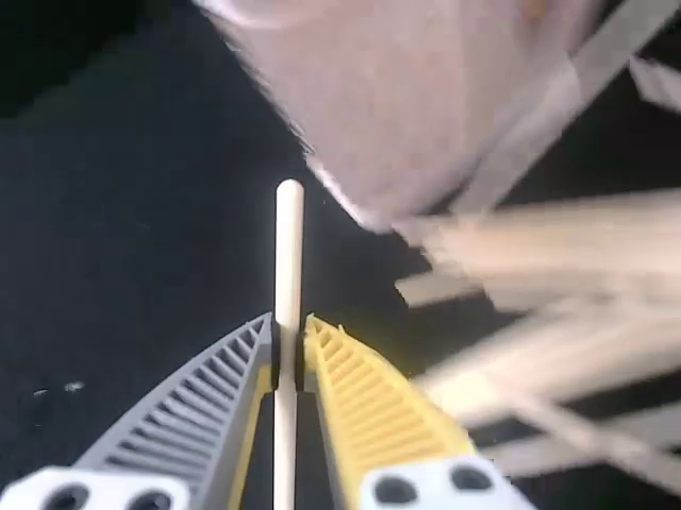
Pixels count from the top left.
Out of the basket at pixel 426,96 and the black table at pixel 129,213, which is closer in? the basket
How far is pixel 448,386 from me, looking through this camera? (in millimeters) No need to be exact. approximately 232 mm
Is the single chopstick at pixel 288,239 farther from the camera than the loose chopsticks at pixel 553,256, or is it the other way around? the loose chopsticks
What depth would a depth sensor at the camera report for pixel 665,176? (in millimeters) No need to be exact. approximately 239 mm
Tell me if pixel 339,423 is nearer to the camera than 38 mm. no
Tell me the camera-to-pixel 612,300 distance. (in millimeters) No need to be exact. approximately 221 mm
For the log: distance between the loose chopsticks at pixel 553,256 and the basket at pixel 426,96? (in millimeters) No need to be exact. approximately 106 mm
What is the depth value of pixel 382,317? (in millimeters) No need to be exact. approximately 256 mm
